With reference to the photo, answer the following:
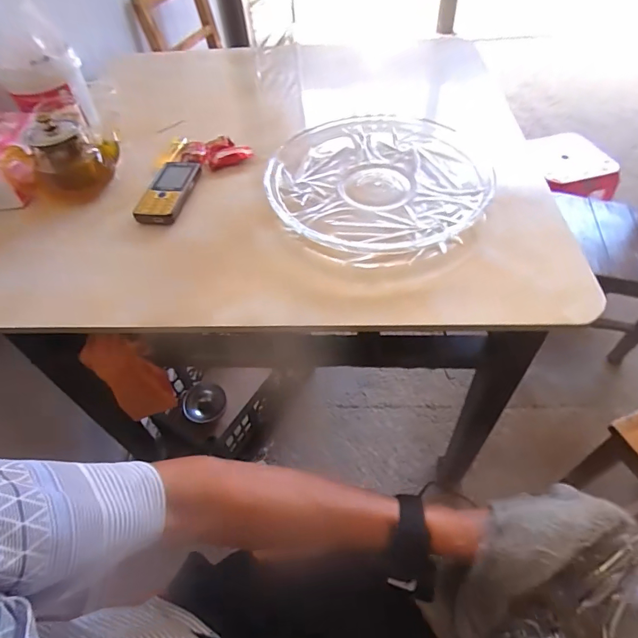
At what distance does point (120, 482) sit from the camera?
1.022 feet

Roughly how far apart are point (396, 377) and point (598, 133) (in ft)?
5.183

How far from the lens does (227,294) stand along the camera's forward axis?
1.553 ft

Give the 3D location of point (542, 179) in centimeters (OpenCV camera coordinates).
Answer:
(65.1, -40.6, 121.2)

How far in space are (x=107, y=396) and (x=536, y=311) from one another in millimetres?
646

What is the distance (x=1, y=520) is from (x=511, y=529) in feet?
1.193

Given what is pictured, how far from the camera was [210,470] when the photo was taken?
1.197 feet

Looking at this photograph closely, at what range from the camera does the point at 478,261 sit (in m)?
0.476

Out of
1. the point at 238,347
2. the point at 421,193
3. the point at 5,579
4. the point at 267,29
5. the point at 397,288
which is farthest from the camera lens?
the point at 267,29

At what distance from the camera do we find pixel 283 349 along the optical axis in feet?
2.008

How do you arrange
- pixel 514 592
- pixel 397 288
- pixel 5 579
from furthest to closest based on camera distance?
pixel 397 288
pixel 514 592
pixel 5 579

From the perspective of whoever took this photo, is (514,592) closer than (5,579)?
No

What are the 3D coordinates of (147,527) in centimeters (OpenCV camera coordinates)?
(-12.7, 15.4, 30.7)

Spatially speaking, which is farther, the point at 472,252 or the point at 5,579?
the point at 472,252

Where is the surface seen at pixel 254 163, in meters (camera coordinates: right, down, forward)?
(-0.097, -0.232, 0.620)

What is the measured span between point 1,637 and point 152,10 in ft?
4.472

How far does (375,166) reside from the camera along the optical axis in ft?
1.920

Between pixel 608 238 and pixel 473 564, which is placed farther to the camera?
pixel 608 238

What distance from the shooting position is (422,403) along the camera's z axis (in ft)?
3.675

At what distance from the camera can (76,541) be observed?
27.0 centimetres

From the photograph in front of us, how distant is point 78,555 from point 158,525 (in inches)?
2.17

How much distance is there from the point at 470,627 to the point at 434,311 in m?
0.296

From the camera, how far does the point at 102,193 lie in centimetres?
60.0
